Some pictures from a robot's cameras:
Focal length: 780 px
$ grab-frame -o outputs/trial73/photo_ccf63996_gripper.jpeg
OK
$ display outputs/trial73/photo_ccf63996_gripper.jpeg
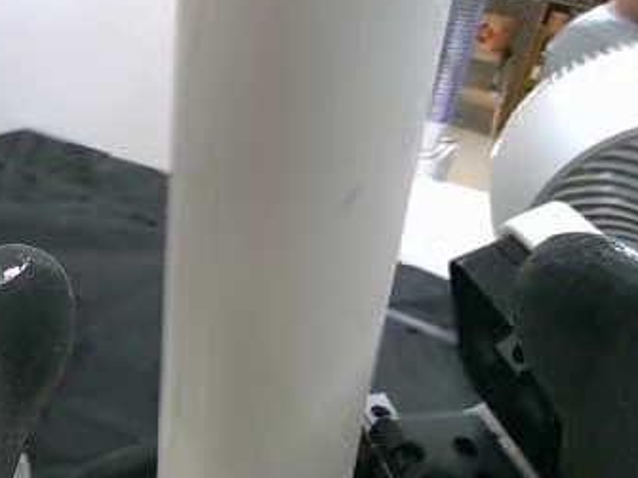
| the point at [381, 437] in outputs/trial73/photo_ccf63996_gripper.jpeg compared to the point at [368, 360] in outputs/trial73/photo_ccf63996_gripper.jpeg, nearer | The point at [368, 360] in outputs/trial73/photo_ccf63996_gripper.jpeg |
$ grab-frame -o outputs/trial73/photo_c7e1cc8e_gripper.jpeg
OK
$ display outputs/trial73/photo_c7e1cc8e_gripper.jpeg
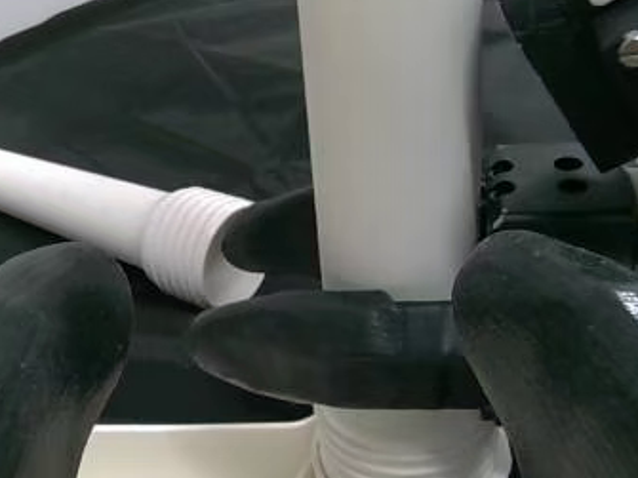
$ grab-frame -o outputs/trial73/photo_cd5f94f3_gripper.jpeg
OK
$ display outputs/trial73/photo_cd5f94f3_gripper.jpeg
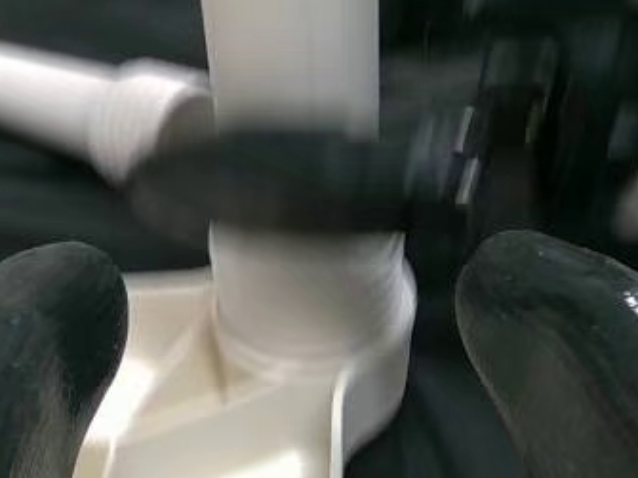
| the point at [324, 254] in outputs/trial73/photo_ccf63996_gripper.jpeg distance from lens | 11.1cm |
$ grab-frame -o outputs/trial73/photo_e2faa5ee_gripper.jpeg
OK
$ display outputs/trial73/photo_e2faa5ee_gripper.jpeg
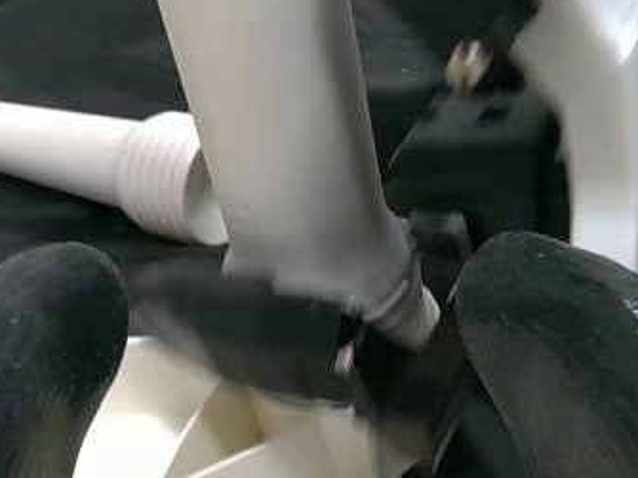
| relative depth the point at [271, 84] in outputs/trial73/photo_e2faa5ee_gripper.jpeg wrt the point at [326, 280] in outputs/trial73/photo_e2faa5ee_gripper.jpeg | -2.3cm |
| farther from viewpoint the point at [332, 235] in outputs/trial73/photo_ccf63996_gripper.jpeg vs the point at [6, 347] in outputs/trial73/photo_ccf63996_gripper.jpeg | The point at [332, 235] in outputs/trial73/photo_ccf63996_gripper.jpeg |
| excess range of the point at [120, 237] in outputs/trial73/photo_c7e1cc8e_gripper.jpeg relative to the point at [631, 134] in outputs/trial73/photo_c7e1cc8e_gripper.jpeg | 16.0cm |
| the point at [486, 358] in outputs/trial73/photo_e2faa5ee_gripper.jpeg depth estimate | 9.4cm |
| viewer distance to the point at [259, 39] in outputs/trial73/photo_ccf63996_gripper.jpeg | 9.5cm |
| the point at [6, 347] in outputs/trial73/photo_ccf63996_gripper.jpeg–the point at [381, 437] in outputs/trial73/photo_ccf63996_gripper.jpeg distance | 12.8cm |
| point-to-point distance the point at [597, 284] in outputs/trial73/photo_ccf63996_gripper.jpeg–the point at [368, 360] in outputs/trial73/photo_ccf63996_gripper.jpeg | 5.2cm |
